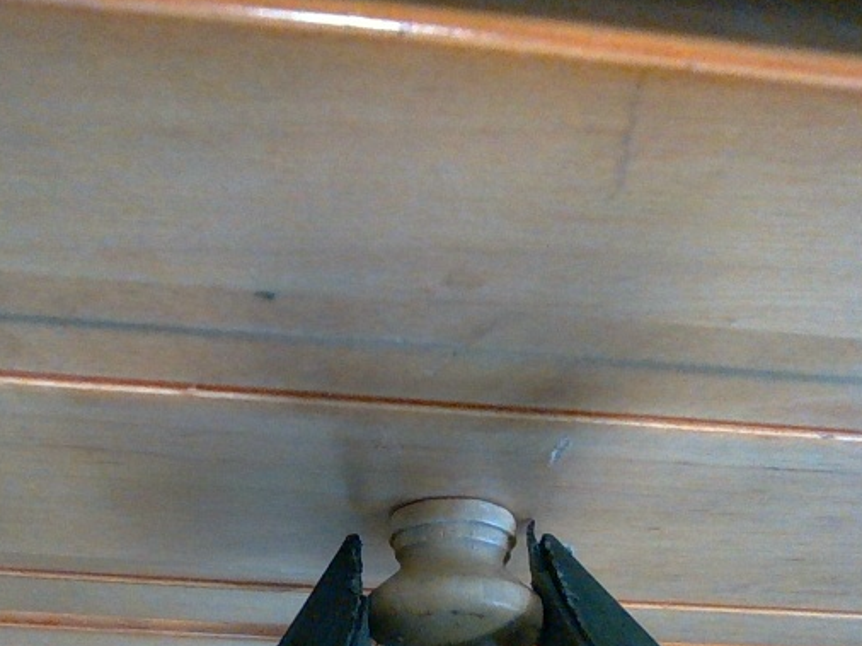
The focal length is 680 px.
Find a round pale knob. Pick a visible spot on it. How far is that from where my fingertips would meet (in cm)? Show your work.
Where the fingertips would meet: pixel (430, 557), depth ≈ 10.0 cm
Round pale knob: pixel (453, 611), depth ≈ 8.3 cm
Forward = object depth − fingertip depth = 8.3 − 10.0 = -1.7 cm
Right of the fingertips ≈ 0.1 cm
Down from the fingertips ≈ 0.3 cm
Distance = √(forward² + right² + down²) = √((-1.7)² + 0.1² + 0.3²) = 1.7 cm
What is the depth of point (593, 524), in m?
0.10
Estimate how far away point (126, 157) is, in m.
0.05
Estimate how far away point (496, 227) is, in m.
0.05
